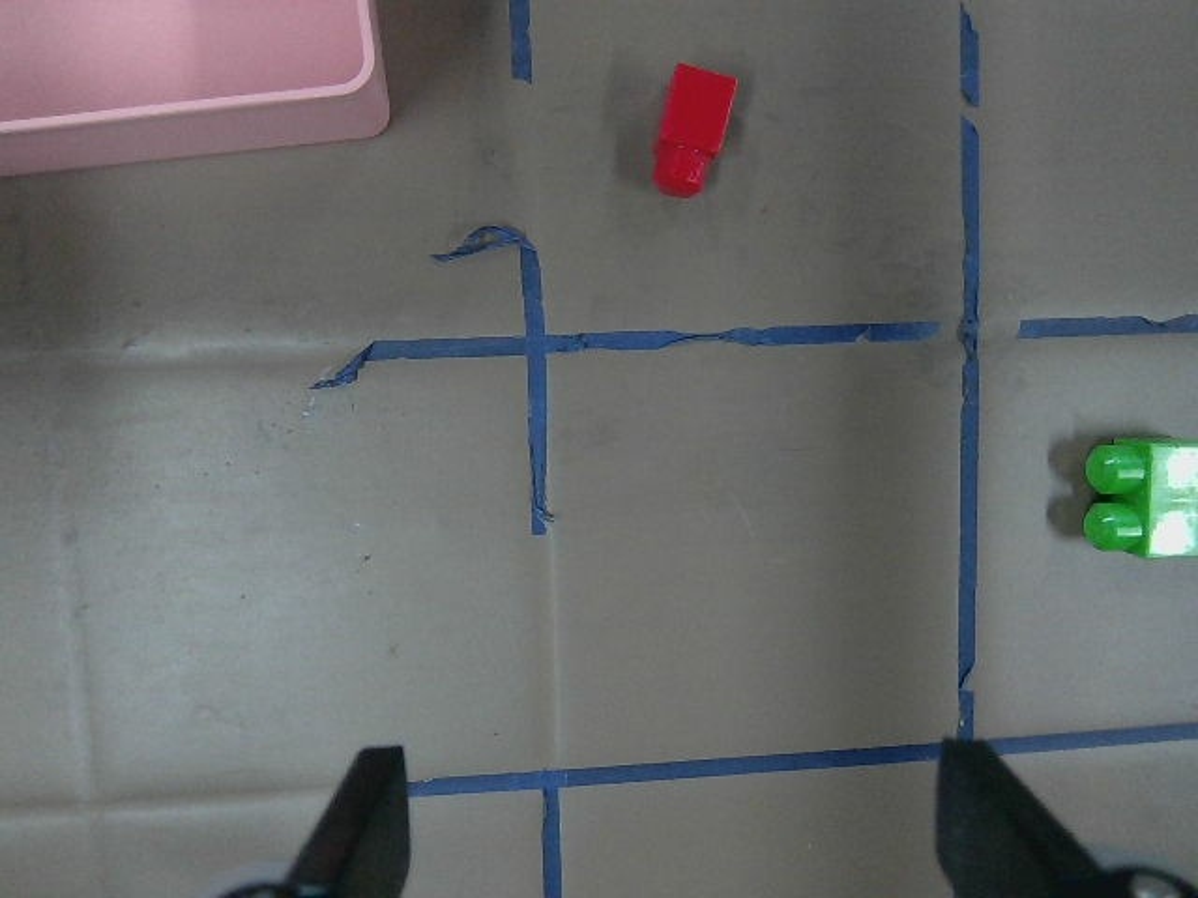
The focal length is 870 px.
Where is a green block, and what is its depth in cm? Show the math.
Pixel: (1142, 515)
Edge pixels: (1140, 438), (1140, 554)
Size in the image = 554 − 438 = 116 px
True size ≈ 6.2 cm
Distance = focal length × true size / size in the image = 870 × 6.2 / 116 = 46.5 cm
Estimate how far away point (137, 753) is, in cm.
46.5
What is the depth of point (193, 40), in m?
0.43
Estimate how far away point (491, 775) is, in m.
0.48
